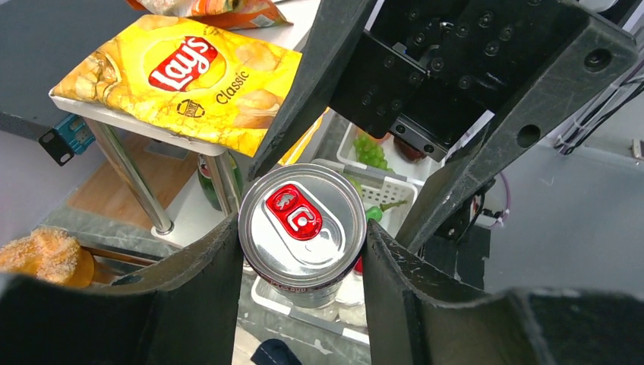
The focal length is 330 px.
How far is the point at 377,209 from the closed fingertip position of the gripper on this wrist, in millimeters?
474

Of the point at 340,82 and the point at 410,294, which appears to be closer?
the point at 410,294

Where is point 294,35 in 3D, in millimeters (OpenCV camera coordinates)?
(-34, -191, 418)

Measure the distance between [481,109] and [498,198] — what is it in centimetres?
62.2

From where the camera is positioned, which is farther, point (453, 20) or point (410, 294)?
point (453, 20)

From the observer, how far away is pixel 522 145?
0.13m

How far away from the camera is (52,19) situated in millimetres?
478

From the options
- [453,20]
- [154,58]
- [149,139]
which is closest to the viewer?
[453,20]

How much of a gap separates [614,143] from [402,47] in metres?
0.98

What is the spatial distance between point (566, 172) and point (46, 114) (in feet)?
3.18

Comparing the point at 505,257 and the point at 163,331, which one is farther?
the point at 505,257

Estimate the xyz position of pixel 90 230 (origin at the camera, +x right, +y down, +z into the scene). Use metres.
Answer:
(-0.439, 0.087, 0.617)

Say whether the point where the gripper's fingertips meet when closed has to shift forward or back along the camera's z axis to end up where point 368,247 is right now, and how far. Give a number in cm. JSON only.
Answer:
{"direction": "back", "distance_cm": 2.3}

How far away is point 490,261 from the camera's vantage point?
0.61m

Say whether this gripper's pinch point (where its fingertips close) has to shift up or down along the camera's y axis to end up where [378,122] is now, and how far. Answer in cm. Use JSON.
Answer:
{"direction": "up", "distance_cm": 5.3}

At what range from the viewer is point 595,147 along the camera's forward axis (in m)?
0.82

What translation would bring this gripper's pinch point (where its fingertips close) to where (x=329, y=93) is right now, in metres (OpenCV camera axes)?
(0.011, -0.063, 0.016)

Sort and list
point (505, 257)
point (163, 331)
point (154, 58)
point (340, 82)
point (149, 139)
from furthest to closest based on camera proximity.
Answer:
point (149, 139), point (505, 257), point (154, 58), point (340, 82), point (163, 331)

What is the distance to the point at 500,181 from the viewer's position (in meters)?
0.73

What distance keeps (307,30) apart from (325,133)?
0.31m

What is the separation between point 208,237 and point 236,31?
0.36 m

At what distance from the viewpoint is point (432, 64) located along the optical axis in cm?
15.4

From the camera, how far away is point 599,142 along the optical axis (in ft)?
2.73

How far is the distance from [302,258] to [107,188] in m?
0.70

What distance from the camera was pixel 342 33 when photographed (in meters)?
0.14

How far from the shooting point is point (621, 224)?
2.228ft

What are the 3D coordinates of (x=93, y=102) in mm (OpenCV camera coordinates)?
(-214, -77, 305)
